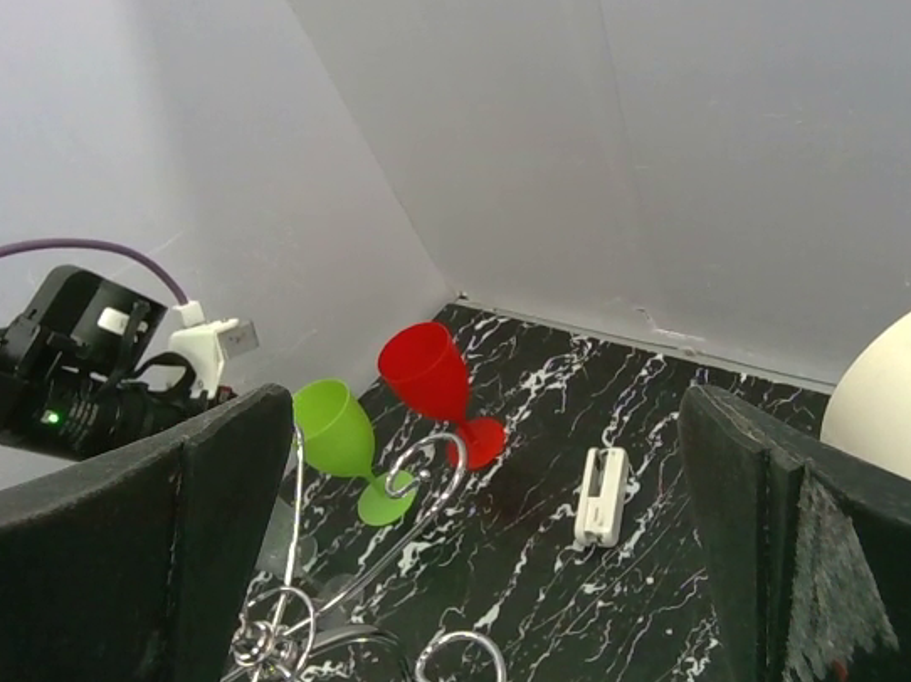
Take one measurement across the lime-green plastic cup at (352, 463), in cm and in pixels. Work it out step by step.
True span ~ 18.4 cm
Opposite edges: (305, 386), (388, 522)
Span in pixels = sqrt((388 - 305)**2 + (522 - 386)**2) = 159 px
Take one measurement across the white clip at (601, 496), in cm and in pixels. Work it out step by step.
True span ~ 4.1 cm
Opposite edges: (580, 493), (622, 499)
Span in pixels = sqrt((622 - 580)**2 + (499 - 493)**2) = 42 px
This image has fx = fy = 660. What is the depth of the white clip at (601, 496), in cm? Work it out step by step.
Distance = focal length * true span / span in pixels = 660 * 4.1 / 42 = 64.4 cm
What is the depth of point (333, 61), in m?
0.824
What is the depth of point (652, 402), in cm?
74.0
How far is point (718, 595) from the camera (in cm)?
12.4
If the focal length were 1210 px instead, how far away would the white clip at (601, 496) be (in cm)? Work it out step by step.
Distance = focal length * true span / span in pixels = 1210 * 4.1 / 42 = 118.1 cm
